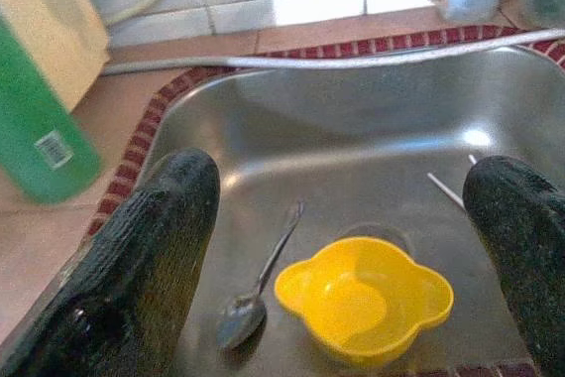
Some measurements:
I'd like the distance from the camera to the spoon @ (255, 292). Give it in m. ~0.405 metres.
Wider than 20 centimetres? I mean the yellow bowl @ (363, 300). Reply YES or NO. NO.
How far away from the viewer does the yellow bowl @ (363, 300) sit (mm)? ~367 millimetres.
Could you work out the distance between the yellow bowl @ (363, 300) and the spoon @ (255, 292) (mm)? ~112 millimetres.
